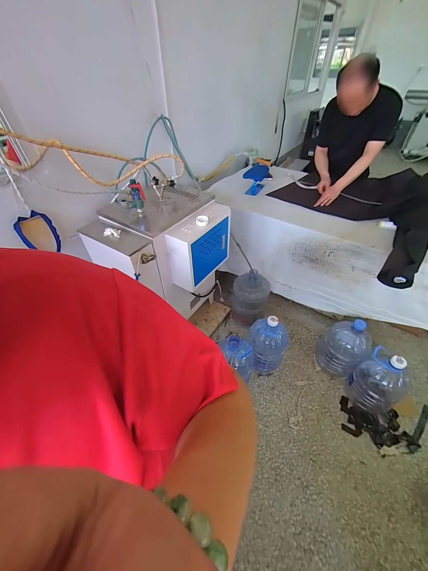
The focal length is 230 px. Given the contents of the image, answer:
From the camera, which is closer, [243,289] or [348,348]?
[348,348]

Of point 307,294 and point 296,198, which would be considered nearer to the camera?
point 307,294

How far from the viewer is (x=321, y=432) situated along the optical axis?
1295 millimetres

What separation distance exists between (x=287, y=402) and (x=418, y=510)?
2.270ft

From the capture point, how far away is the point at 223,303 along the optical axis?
6.583ft

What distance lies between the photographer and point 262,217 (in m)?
1.365

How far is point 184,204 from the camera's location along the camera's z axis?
4.039 ft

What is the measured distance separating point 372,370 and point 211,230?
1.263 metres

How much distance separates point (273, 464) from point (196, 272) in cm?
109.0

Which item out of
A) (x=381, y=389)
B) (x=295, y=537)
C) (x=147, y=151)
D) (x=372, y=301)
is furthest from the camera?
(x=147, y=151)

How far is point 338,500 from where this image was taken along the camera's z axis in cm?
108.1

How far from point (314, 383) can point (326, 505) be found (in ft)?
1.970

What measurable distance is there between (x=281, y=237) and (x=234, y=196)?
0.552m

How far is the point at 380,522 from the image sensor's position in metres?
1.033

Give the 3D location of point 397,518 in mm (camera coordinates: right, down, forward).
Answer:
(843, 1069, 1042)

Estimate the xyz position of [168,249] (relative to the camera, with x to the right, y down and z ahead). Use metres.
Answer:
(-0.226, -0.182, 1.134)

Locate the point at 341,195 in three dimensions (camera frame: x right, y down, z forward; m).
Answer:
(0.903, -0.637, 1.609)

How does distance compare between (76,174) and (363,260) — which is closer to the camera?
(76,174)

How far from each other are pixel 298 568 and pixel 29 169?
2.047 metres

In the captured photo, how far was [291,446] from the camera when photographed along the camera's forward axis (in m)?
1.249

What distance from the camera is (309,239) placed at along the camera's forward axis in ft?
4.366

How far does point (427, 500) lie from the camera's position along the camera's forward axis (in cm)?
108.0

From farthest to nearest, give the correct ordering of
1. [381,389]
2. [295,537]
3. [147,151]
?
1. [147,151]
2. [381,389]
3. [295,537]
